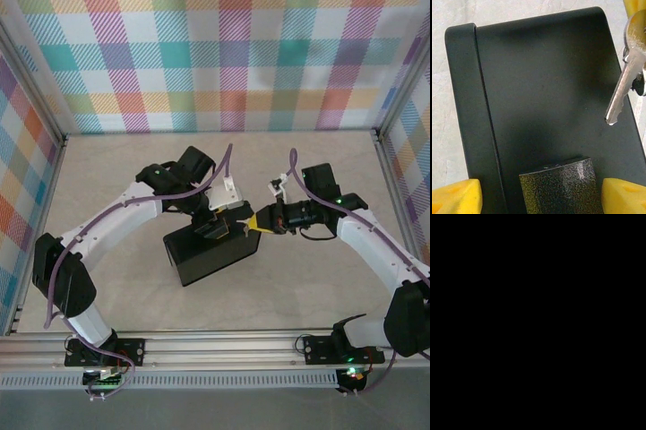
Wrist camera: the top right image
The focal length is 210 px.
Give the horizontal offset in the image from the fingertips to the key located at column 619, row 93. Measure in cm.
I'd say 2.6cm right.

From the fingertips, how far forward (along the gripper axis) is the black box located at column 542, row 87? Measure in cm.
Approx. 3.0cm.

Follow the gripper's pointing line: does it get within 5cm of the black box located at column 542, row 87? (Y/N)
Y

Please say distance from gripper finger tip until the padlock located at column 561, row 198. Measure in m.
0.011m in a straight line.

